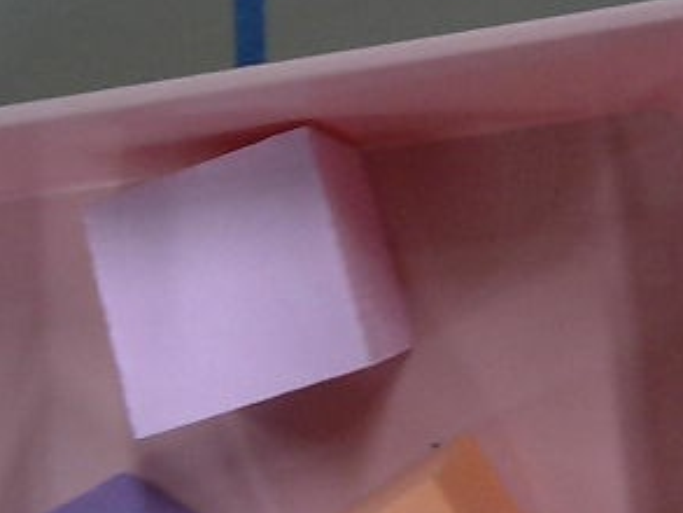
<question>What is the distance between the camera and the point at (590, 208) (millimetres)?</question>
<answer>309mm</answer>
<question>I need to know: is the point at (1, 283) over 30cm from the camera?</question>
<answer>Yes</answer>
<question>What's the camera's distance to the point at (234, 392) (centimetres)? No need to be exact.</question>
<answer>27cm</answer>
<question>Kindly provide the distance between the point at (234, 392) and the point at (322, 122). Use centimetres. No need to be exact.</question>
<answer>7cm</answer>
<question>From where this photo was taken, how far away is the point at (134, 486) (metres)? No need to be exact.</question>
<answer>0.34m</answer>
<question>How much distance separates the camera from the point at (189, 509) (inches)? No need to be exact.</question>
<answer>14in</answer>
